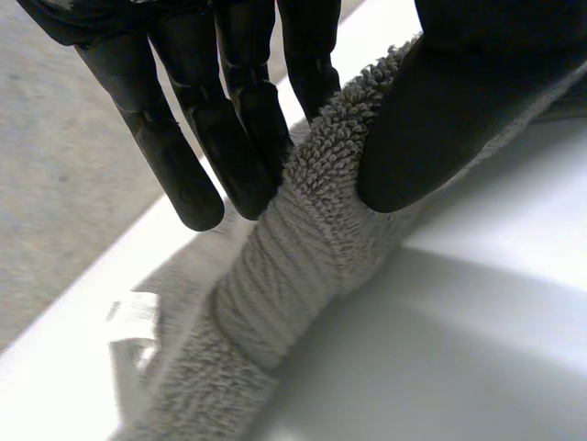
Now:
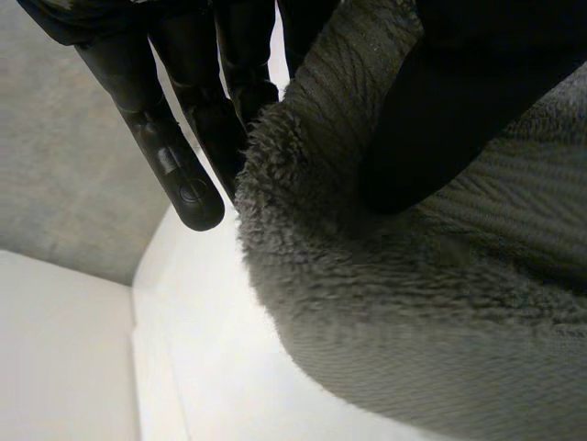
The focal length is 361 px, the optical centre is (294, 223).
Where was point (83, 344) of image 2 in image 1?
out of view
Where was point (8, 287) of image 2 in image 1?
out of view
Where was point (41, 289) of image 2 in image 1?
out of view
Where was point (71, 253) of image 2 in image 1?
out of view
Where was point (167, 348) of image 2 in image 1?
out of view
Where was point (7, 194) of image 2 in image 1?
out of view
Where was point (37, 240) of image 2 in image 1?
out of view
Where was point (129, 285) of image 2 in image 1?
out of view
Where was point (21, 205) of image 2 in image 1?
out of view
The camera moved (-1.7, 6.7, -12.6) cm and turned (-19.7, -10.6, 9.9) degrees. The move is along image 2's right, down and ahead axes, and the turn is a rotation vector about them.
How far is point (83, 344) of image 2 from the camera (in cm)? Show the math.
In image 1: out of view, so can't triangulate
Depth ≈ 44.9 cm
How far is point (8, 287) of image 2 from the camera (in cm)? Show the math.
In image 1: out of view, so can't triangulate
Depth ≈ 48.2 cm
